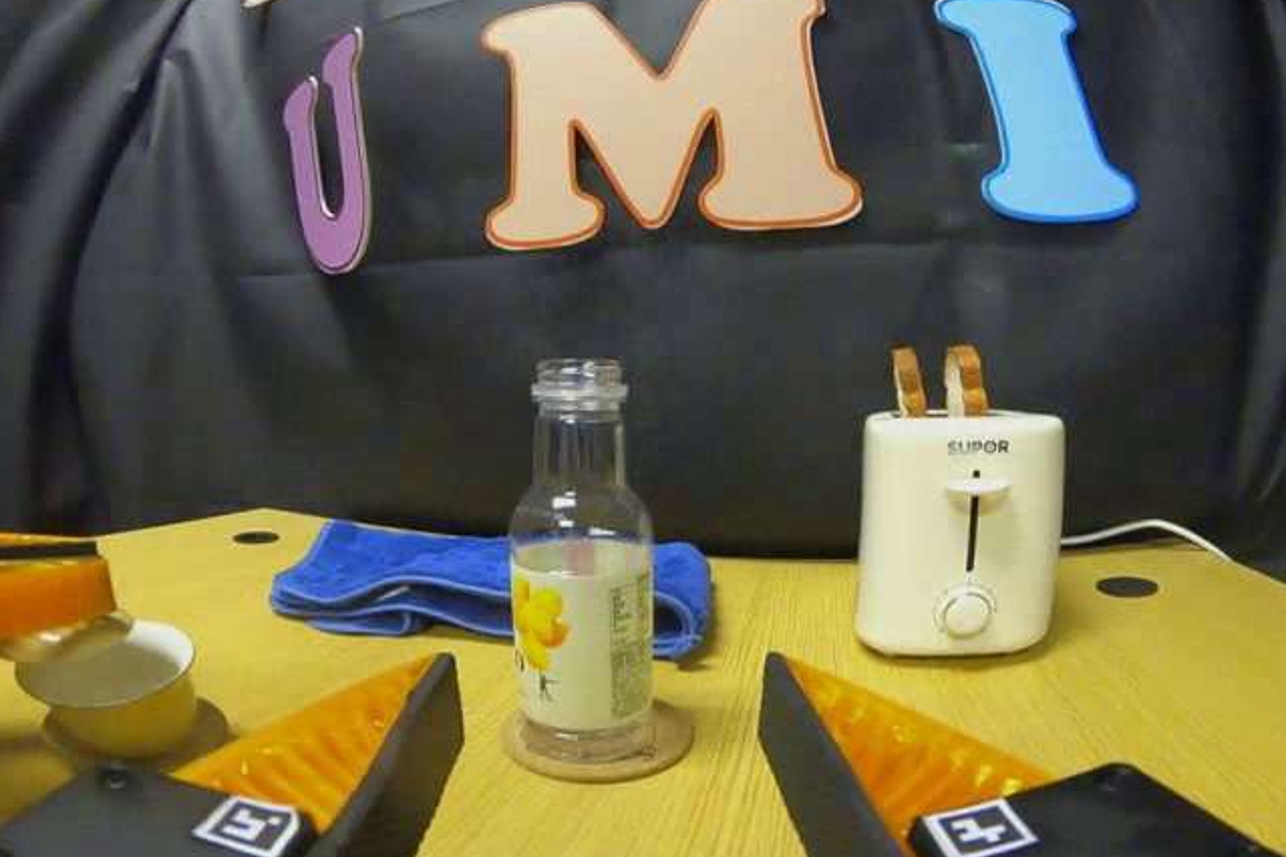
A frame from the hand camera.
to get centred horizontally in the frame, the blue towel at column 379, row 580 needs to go right.
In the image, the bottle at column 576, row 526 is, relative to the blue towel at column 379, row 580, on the right.
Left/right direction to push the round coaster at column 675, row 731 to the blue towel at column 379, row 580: left.
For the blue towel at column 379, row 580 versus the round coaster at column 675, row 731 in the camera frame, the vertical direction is up.
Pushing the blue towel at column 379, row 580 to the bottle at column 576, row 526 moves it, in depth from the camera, closer
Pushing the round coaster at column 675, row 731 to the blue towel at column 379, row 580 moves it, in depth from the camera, farther
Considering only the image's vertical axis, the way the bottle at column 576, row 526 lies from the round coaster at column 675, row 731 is up.
